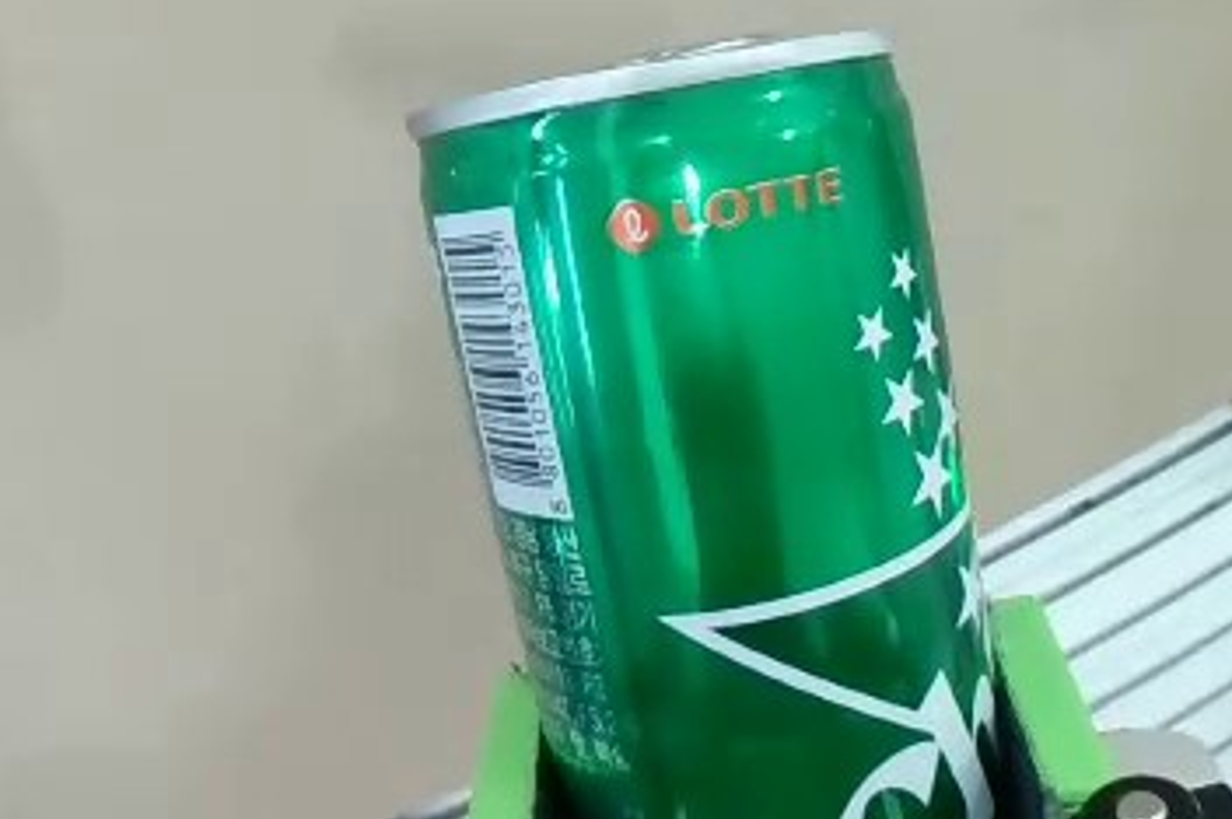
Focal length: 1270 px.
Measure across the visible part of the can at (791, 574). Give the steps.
Actual size ≈ 4.5 cm
Edges: (520, 624), (974, 541)
Size in pixels = sqrt((974 - 520)^2 + (624 - 541)^2) = 462 px
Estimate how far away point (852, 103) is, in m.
0.111
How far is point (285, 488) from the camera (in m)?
0.317
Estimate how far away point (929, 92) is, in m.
0.342
